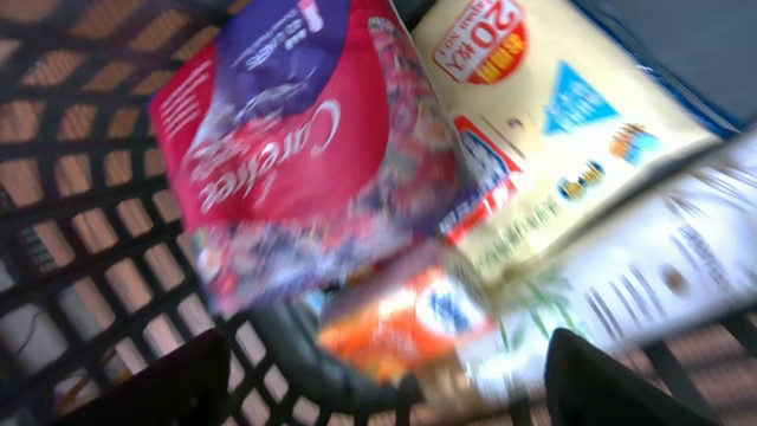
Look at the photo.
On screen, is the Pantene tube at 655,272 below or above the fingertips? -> Above
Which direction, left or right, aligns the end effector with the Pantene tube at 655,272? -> right
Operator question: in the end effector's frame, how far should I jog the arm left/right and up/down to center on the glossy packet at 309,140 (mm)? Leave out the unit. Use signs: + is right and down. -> -26, -33
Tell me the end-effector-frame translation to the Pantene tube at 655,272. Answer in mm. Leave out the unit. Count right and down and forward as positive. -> 132, 33, 80
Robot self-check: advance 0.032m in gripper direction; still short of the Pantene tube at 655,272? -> Yes
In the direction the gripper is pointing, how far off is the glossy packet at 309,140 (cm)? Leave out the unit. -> 7.1
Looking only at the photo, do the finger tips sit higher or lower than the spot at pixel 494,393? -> Higher
